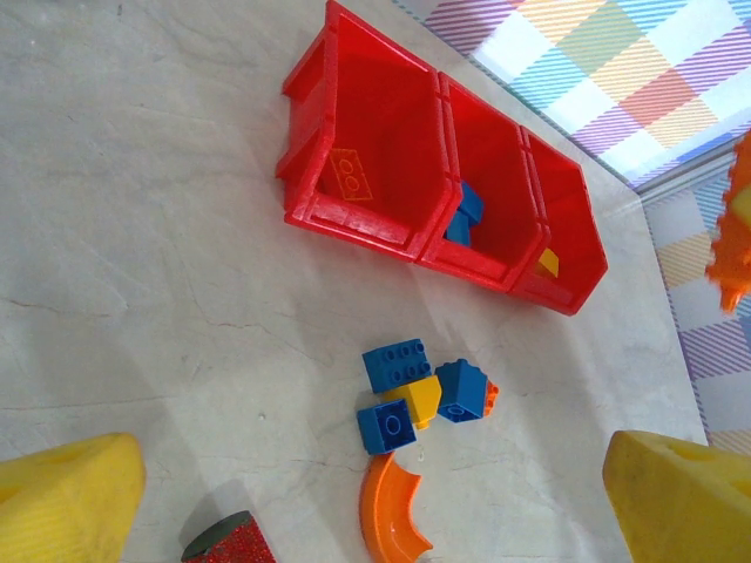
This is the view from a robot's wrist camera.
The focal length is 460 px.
(1) State which side of the image the yellow brick at 420,395 should be moved toward to align with the gripper.
Solution: Left
(2) Assuming the orange lego at 392,536 stays put, should the blue block at 387,431 be carried down or up in the picture to reach it?
Solution: Down
(3) Assume the orange lego at 392,536 stays where it is. Does the gripper need to move right to align with it?
Solution: Yes
(4) In this view, are the fingertips located to the left of the blue block at 387,431?
Solution: Yes
(5) Relative to the photo, should the yellow brick at 420,395 be pushed down or up so it arrives at the orange lego at 392,536?
Solution: Down
